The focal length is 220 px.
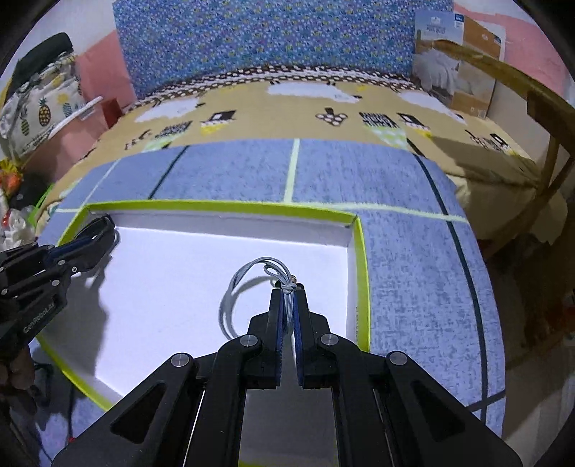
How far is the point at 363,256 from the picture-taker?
0.117 m

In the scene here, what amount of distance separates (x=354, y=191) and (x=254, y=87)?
0.787 m

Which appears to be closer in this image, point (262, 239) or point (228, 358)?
point (228, 358)

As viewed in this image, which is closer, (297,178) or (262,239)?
(262,239)

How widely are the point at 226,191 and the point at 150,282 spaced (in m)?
0.110

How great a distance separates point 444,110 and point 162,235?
1.029 meters

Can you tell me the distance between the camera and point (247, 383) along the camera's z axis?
6.1cm

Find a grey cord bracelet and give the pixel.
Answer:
[248, 276]

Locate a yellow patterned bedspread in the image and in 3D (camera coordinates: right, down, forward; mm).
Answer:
(251, 107), at (-100, -387, 553)

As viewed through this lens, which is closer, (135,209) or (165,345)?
(165,345)

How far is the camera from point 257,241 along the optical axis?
0.165 m

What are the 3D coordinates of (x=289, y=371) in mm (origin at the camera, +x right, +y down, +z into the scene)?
(2, 72, 107)

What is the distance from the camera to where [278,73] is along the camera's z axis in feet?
2.842

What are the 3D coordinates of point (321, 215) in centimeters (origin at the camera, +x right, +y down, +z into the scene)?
(2.3, -1.7, 14.3)

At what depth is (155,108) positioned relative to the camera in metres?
0.708

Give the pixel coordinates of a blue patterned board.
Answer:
(266, 39)

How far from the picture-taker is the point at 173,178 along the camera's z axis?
0.228 meters

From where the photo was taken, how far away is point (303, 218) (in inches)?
5.77

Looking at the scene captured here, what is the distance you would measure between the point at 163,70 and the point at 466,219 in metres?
1.491

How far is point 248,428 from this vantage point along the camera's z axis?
0.287ft
